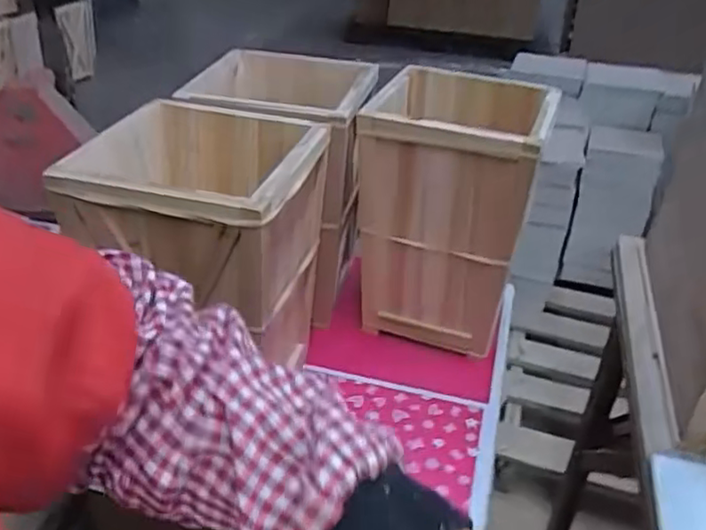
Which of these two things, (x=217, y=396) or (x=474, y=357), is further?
(x=474, y=357)

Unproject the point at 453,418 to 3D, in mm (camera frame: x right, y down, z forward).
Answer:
(144, 219, 947)

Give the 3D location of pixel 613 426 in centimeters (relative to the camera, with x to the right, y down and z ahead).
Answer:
(38.9, 24.1, 99.1)

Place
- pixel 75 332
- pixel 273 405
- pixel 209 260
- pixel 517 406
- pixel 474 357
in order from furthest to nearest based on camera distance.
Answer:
pixel 517 406, pixel 474 357, pixel 209 260, pixel 273 405, pixel 75 332

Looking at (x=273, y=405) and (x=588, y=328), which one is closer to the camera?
(x=273, y=405)

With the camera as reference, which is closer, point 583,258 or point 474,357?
point 474,357

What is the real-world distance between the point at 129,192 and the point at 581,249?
4.682 feet

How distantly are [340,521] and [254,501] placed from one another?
0.041 m

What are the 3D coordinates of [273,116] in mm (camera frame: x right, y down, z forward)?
(-99, -184, 825)

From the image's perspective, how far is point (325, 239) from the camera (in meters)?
0.992

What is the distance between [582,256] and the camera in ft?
5.995

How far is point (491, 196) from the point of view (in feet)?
2.998

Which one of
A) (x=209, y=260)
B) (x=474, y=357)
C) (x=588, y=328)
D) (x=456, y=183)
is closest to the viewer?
(x=209, y=260)

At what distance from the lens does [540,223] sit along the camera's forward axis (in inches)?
61.25

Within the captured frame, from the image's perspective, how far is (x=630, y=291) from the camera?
781 millimetres

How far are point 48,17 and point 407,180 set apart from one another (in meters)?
1.737

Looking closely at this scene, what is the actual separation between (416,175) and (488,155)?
0.132 meters

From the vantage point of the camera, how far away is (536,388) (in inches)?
60.85

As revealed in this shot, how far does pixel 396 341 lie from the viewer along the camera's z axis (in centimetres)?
108.7

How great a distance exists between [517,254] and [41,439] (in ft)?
4.877

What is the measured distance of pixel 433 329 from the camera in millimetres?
1044

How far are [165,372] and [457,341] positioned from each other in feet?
2.514

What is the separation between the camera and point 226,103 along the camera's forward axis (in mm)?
863
